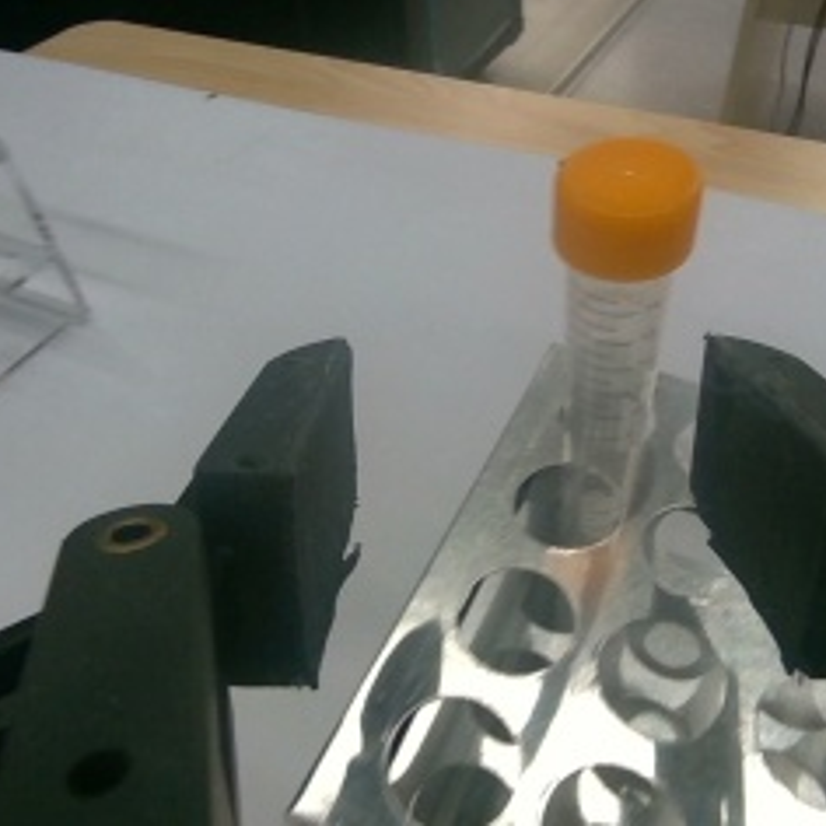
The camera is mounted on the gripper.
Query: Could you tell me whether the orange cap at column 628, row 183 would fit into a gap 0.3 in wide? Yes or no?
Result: no
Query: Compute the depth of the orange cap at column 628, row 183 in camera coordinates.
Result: 4.1 in
